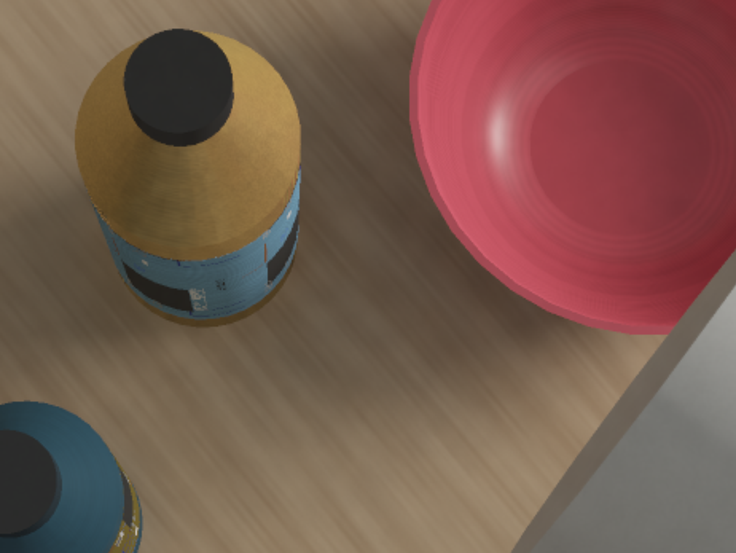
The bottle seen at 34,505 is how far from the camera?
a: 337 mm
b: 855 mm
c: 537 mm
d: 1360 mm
c
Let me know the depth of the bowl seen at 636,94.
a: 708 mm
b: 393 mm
a
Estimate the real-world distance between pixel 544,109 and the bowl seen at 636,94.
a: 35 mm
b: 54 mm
a
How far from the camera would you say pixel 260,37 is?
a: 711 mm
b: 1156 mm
a
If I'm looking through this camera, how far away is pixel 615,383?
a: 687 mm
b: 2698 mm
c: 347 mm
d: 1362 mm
a
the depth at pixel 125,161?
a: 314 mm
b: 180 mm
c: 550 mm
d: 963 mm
c
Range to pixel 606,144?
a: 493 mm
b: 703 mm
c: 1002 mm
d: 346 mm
b
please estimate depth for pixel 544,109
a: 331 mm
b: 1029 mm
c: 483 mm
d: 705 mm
d
